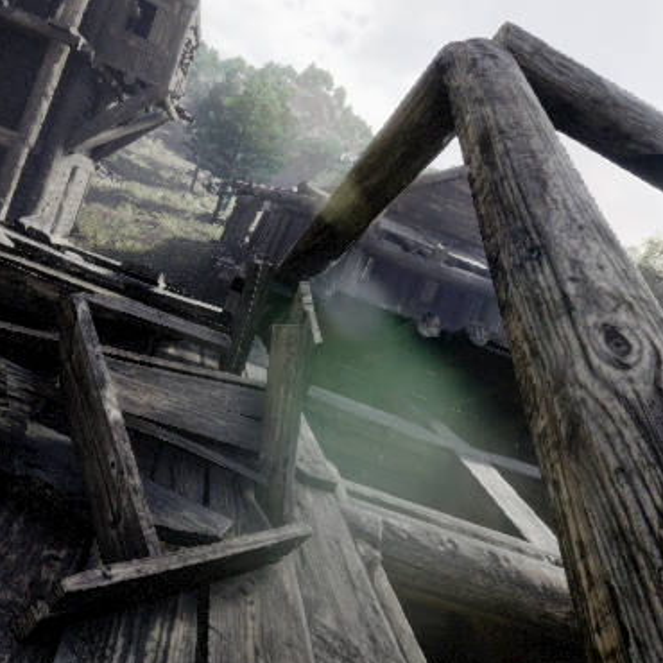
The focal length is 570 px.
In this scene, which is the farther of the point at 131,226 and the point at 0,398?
the point at 131,226

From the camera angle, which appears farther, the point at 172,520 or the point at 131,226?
the point at 131,226

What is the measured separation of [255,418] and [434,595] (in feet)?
5.30

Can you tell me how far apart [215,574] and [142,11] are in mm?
21299

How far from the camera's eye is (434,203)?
18.0 metres

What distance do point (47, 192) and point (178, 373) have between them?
583 inches

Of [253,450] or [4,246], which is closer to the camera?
[253,450]

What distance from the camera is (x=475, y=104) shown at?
2704mm

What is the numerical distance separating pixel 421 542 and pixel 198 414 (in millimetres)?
1657

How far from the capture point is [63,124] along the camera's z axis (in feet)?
49.4

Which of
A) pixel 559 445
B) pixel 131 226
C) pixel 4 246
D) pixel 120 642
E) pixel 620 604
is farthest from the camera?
pixel 131 226

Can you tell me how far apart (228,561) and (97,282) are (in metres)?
2.95

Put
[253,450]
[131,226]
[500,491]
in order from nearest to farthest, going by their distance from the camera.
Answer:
[253,450]
[500,491]
[131,226]

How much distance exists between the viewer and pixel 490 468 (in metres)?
5.76

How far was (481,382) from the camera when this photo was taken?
725cm

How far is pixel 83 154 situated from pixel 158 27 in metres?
5.46

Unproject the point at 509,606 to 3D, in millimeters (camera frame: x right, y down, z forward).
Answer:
(1090, 1626, 3782)

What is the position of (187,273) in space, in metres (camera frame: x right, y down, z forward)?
(-5.64, -2.42, 22.54)

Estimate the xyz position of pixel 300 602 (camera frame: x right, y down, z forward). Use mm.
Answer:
(-110, 963, 2283)

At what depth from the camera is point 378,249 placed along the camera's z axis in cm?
1514

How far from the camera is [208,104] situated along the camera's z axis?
1810 inches

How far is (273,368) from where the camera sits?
2.83 meters

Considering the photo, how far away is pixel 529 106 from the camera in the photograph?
253 centimetres
